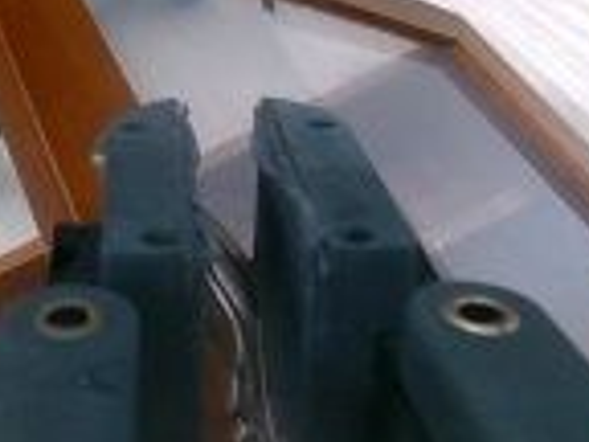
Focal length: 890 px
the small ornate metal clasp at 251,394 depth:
3.9 in.
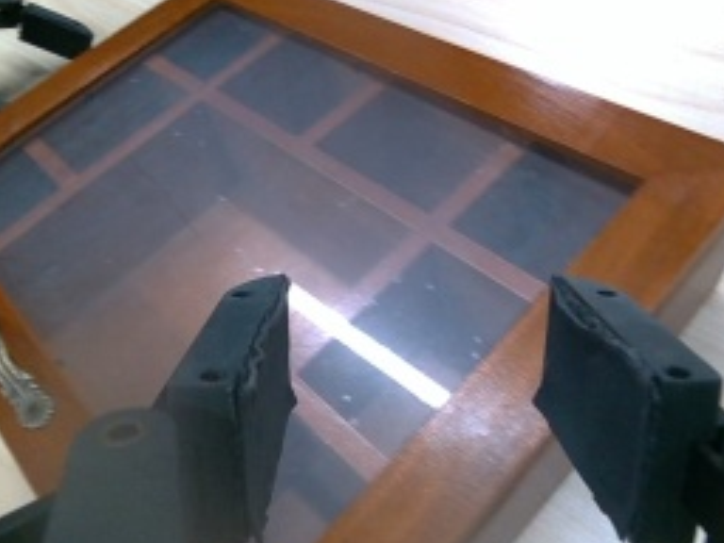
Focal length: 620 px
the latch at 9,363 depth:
7.1 in.
